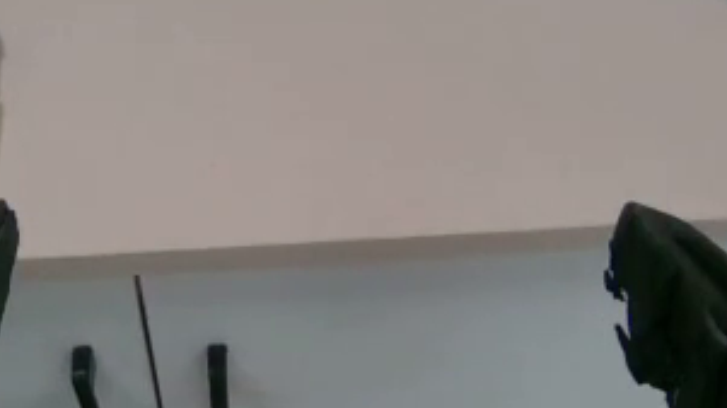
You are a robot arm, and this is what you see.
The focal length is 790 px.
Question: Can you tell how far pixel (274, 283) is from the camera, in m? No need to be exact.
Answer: 0.43 m

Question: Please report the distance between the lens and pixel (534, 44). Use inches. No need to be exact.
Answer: 20 in

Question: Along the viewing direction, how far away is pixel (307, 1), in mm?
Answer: 518 mm

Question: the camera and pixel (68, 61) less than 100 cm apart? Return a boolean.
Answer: true

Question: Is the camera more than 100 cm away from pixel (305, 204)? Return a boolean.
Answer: false

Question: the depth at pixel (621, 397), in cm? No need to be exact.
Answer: 55 cm

